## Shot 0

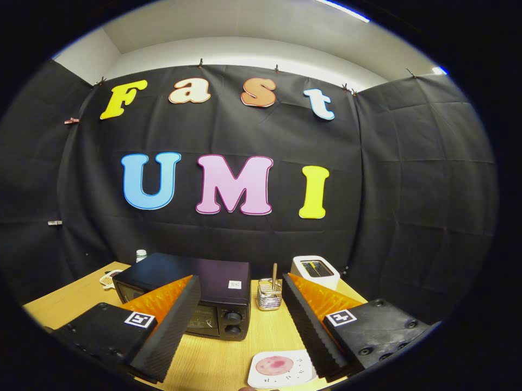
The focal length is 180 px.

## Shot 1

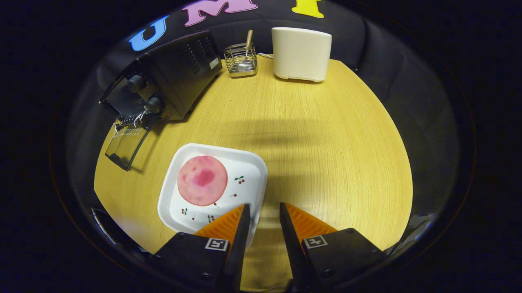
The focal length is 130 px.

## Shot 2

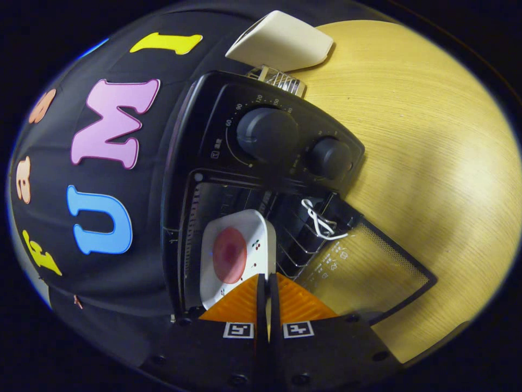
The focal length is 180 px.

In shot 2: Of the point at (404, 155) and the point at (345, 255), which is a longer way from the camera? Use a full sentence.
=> Of the point at (404, 155) and the point at (345, 255), the more distant from the viewpoint is the point at (345, 255).
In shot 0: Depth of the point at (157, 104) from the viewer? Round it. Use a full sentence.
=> The point at (157, 104) is at a depth of 29 inches.
